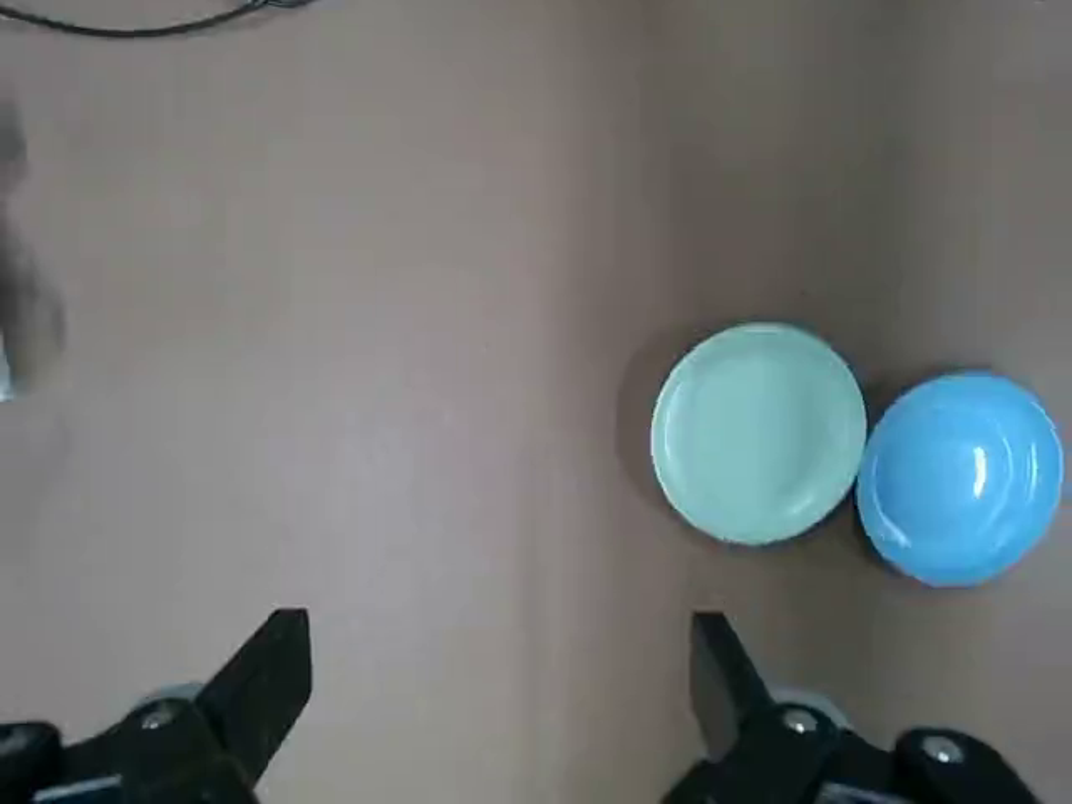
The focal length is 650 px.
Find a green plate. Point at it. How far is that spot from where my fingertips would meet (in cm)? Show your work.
Where the fingertips would meet: at (504, 622), depth ≈ 15.6 cm
Green plate: at (761, 417), depth ≈ 59.7 cm
Forward = object depth − fingertip depth = 59.7 − 15.6 = 44.1 cm
Right of the fingertips ≈ 21.3 cm
Down from the fingertips ≈ -4.5 cm
Total distance = √(forward² + right² + down²) = √(44.1² + 21.3² + (-4.5)²) = 49.2 cm
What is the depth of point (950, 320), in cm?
59.8
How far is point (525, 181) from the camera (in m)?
0.57
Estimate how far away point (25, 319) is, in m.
0.57
